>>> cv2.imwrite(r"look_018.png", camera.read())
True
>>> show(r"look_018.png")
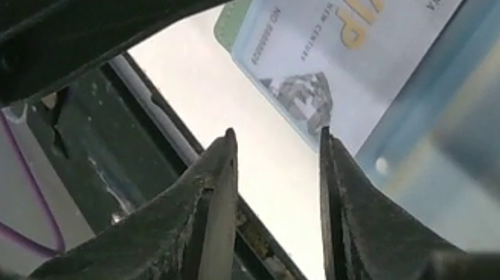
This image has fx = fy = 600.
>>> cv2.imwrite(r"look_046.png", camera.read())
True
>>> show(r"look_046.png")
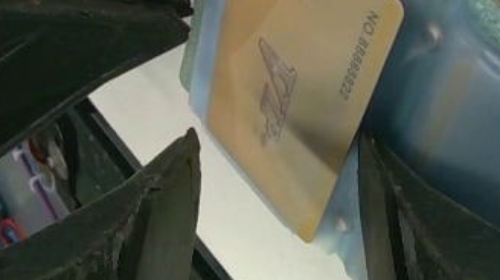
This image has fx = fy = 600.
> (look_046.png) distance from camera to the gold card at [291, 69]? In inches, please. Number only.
5.9
